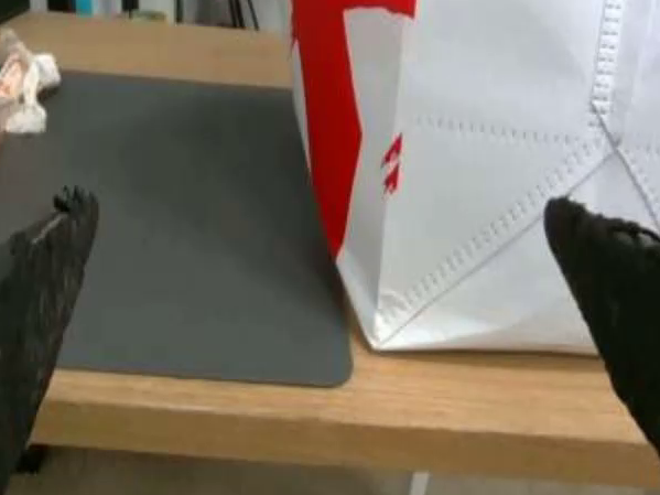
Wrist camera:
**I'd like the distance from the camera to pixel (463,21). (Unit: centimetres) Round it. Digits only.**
25

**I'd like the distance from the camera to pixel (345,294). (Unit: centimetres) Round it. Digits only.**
32

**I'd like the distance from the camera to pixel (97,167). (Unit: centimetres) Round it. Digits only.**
40

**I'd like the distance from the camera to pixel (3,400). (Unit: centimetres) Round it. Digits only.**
8

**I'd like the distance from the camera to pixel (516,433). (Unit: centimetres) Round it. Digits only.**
28

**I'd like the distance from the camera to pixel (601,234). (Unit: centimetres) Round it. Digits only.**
11

